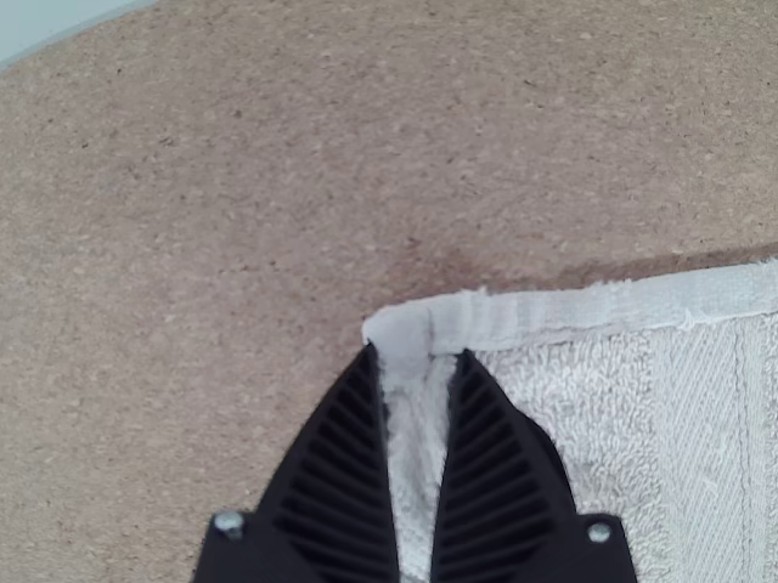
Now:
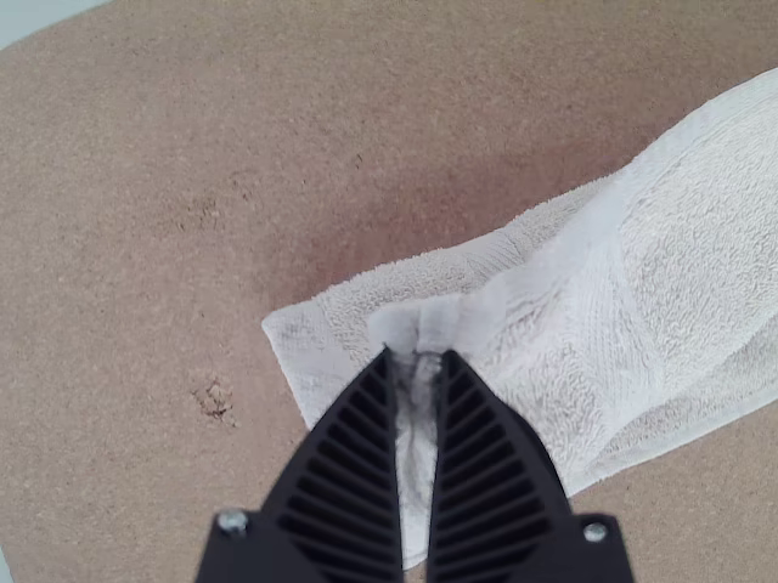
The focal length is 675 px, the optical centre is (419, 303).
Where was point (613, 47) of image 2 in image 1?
out of view
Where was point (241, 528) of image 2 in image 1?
on the gripper
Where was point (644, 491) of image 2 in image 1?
out of view
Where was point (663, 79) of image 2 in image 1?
out of view
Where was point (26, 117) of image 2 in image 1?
out of view
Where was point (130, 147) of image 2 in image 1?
[157, 411]
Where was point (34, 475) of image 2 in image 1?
out of view
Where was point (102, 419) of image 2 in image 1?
out of view
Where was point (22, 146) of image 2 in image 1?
out of view
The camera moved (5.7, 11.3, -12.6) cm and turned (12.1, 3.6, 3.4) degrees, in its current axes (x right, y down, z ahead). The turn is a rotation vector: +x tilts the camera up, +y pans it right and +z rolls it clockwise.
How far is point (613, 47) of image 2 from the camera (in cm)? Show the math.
In image 1: out of view, so can't triangulate
Depth by eye ≈ 26.3 cm
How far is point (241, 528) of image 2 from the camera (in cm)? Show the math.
In image 1: it moves with the camera, so can't triangulate
Depth by eye ≈ 7.6 cm
